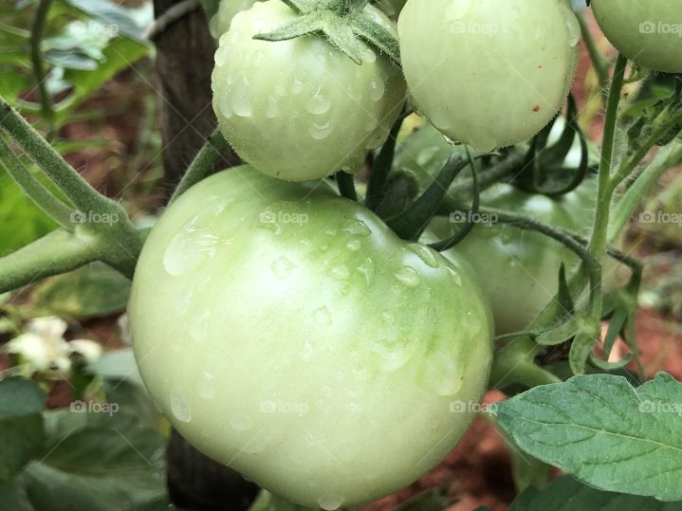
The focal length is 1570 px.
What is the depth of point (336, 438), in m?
0.295
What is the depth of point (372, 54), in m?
0.284
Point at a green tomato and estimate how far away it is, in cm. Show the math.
Position in the image: (306, 339)
Edge pixels: (143, 247), (464, 429)
Size in the image = sqrt((464 - 143)^2 + (429 - 247)^2) = 369 px
True size: about 7.0 cm
Depth = focal length * true size / size in the image = 1570 * 7.0 / 369 = 29.8 cm
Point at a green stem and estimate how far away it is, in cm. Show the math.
Position in the image: (607, 161)
Edge pixels: (595, 258), (619, 57)
Size in the image = sqrt((619 - 595)^2 + (258 - 57)^2) = 202 px
True size: about 4.1 cm
Depth = focal length * true size / size in the image = 1570 * 4.1 / 202 = 31.9 cm
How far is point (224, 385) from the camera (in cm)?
29.4
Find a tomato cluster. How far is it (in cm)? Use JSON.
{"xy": [320, 261], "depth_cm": 30.0}
